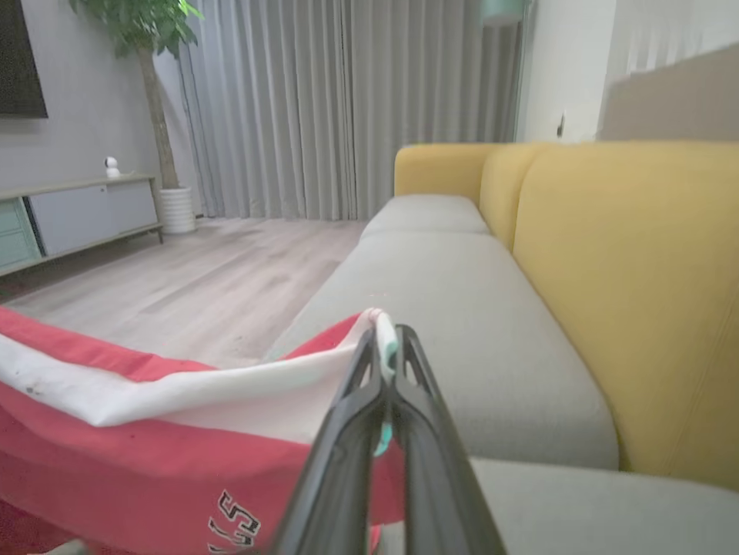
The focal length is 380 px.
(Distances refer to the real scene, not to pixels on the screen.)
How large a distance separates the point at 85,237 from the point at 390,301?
228.6cm

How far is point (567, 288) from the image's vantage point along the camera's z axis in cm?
82.3

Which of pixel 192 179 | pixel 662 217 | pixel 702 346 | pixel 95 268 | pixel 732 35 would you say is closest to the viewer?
pixel 702 346

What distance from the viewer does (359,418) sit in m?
0.073

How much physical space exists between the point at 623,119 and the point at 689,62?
382 millimetres

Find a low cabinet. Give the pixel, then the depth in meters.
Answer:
(6,223), 1.849 meters

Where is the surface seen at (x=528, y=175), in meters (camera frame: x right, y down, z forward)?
(0.562, -0.360, 1.347)

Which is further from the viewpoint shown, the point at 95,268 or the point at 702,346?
the point at 95,268

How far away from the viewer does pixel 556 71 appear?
212.9cm

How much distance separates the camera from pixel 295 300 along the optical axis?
1801mm

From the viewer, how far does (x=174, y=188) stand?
327.0 cm

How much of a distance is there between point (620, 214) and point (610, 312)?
0.164m

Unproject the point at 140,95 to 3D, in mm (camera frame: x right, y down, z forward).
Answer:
(-1797, -1421, 3108)

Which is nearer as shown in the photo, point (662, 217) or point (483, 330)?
point (662, 217)

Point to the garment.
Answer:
[123,447]

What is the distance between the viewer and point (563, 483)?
355mm

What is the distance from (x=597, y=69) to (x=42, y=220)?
272.8 cm

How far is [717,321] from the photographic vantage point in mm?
392

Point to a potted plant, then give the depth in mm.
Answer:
(145, 47), 2915 mm

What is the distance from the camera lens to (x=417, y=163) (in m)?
2.706
